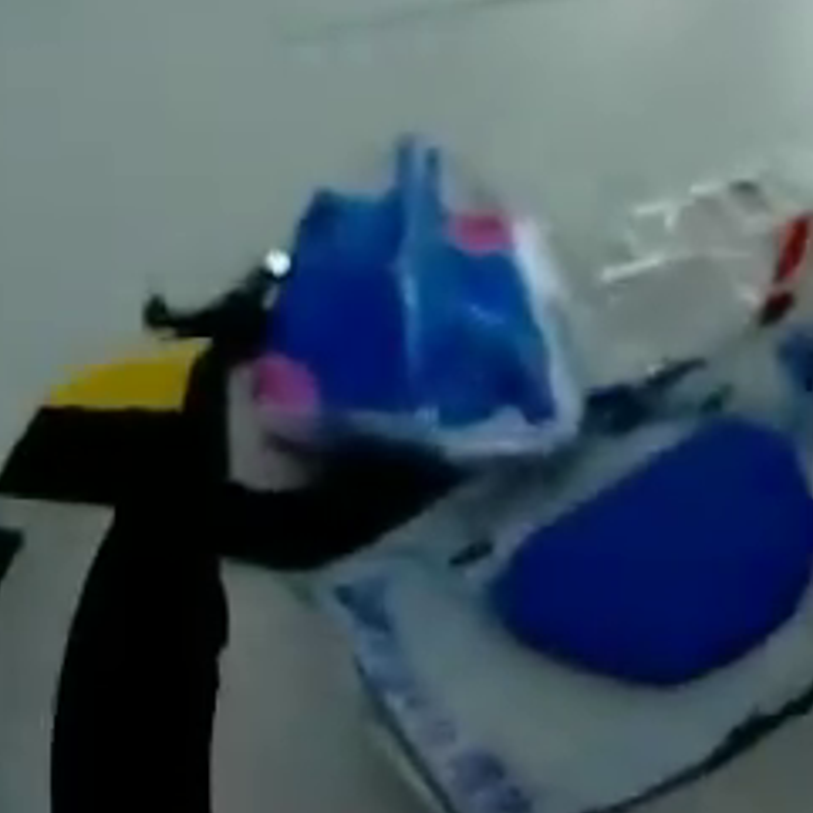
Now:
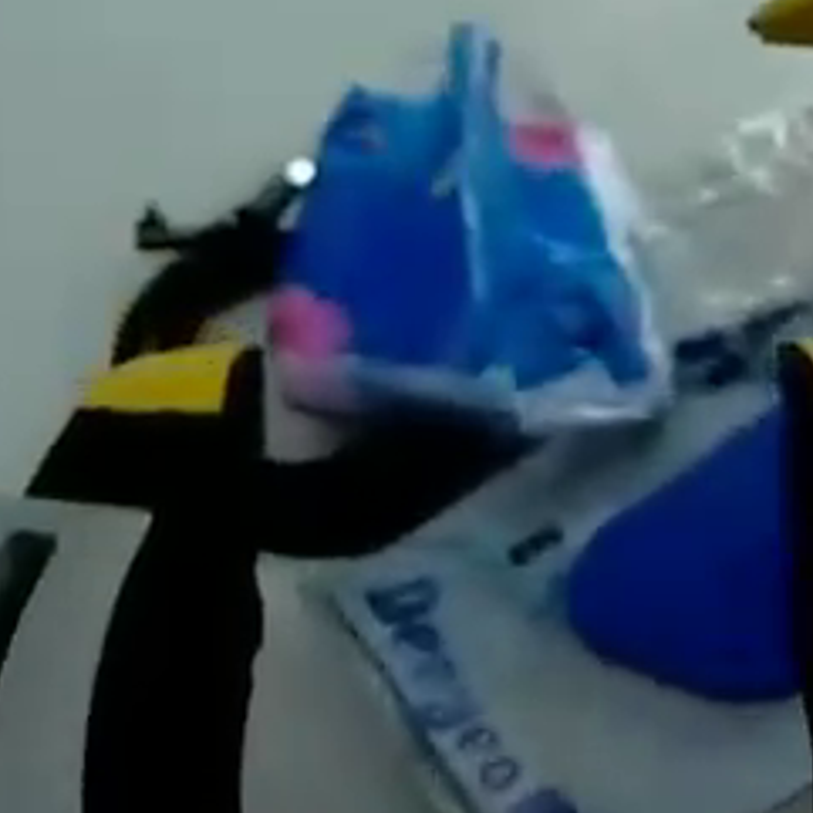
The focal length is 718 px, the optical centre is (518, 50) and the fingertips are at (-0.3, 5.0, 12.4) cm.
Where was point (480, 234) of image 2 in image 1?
[417, 310]
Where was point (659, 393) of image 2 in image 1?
[566, 434]
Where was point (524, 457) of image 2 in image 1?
[456, 486]
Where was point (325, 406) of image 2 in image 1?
[295, 442]
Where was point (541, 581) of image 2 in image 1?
[477, 583]
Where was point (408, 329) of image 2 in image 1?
[363, 383]
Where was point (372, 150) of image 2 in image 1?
[335, 242]
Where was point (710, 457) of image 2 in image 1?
[624, 483]
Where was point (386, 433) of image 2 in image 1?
[344, 466]
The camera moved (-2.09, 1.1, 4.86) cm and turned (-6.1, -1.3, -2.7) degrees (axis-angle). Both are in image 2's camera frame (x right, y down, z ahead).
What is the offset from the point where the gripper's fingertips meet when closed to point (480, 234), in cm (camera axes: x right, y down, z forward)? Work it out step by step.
Same point in image 1: (417, 310)
Lens distortion: too large to triangulate
Depth by eye ≈ 17.7 cm
Right of the camera = (x - centre x) · depth / focal length = (480 - 518) · 17.7 / 718 = -0.9 cm
Down from the camera = (y - centre y) · depth / focal length = (234 - 50) · 17.7 / 718 = 4.5 cm
From the fingertips = (right, down, depth) - fingertips = (-0.9, 4.5, 17.7) - (-0.3, 5.0, 12.4) = (-0.6, -0.5, 5.3) cm
If I closed now, would that point be between the fingertips? no
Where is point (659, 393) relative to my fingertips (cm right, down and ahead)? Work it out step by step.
Same point in image 1: (566, 434)
Lens distortion: too large to triangulate
Depth by eye ≈ 16.4 cm
Right of the camera ≈ 3.6 cm
Down from the camera ≈ 8.6 cm
From the fingertips = (right, down, depth) - fingertips = (3.6, 8.6, 16.4) - (-0.3, 5.0, 12.4) = (3.9, 3.6, 4.0) cm
If I closed now, would that point be between the fingertips? no
